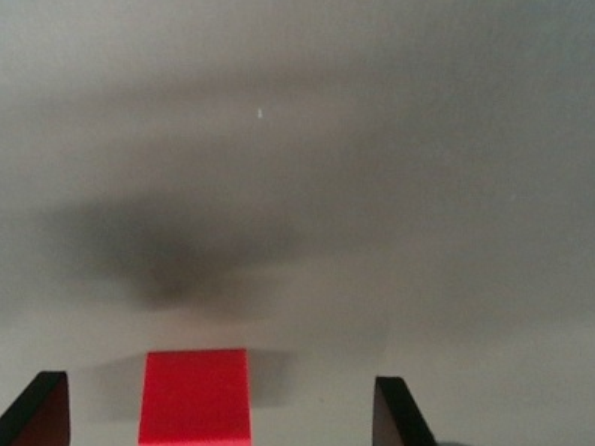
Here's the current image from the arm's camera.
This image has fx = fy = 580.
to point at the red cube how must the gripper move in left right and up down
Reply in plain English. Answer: Pointing the fingers straight at the red cube calls for a shift of 9 mm left and 10 mm down.
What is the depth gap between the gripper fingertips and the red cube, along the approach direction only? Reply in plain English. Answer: Ignoring sideways offset, the red cube is ahead of the fingertips along the tool axis by 17 mm.
